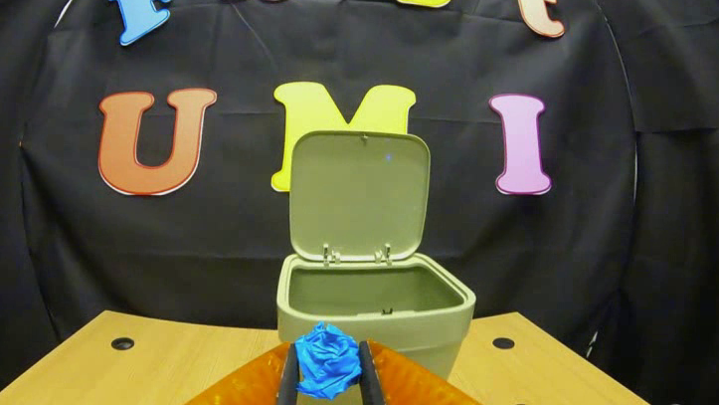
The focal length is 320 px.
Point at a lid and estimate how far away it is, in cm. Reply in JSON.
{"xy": [358, 169], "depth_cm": 42.0}
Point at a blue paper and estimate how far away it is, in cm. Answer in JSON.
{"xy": [322, 348], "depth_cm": 13.0}
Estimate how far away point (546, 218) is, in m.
0.723
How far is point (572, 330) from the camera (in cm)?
73.3
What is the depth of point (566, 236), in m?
0.698
